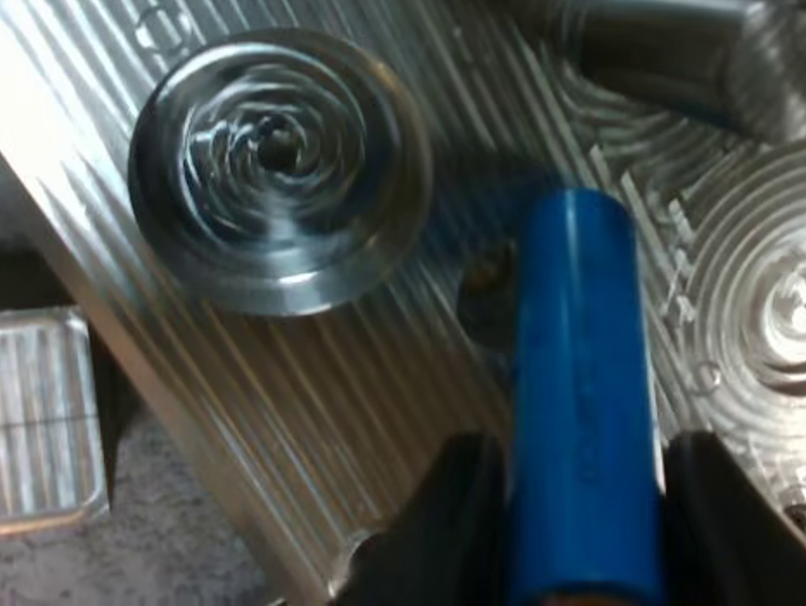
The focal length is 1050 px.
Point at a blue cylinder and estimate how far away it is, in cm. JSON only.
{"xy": [585, 506], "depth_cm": 9.5}
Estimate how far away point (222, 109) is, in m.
0.15
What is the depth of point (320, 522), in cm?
16.2
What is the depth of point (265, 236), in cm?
15.3
